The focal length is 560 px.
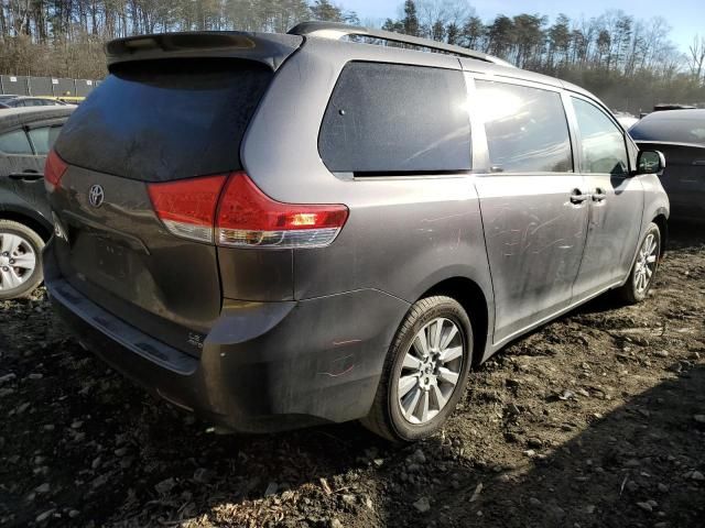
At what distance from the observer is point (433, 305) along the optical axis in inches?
98.3

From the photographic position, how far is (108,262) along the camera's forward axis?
2.40 m

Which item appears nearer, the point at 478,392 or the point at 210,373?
the point at 210,373

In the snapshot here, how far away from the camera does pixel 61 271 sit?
2803 millimetres

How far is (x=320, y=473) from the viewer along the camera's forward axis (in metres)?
2.52

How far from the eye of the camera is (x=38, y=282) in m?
4.61

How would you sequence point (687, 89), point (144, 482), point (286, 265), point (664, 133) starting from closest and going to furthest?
point (286, 265)
point (144, 482)
point (664, 133)
point (687, 89)

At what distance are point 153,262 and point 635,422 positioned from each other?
255 cm

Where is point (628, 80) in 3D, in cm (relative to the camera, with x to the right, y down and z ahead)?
(3753, -2495, 7656)

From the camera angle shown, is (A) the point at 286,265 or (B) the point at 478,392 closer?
(A) the point at 286,265

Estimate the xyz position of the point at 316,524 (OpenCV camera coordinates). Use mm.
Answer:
(-142, 1035, 2236)

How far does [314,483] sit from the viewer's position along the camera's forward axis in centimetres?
246

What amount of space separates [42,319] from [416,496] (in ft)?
10.1

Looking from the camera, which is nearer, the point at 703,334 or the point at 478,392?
the point at 478,392

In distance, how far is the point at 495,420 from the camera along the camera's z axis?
9.77 ft

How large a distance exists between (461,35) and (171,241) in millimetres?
68889

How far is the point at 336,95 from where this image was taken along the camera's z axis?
7.16 ft

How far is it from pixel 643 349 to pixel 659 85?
278ft

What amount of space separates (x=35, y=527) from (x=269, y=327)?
1270 millimetres

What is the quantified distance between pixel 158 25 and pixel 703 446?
193 ft

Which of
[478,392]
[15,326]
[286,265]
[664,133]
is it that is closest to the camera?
[286,265]

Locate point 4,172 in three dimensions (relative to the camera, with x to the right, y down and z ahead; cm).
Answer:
(-274, -72, 443)

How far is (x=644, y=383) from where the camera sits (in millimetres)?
3438
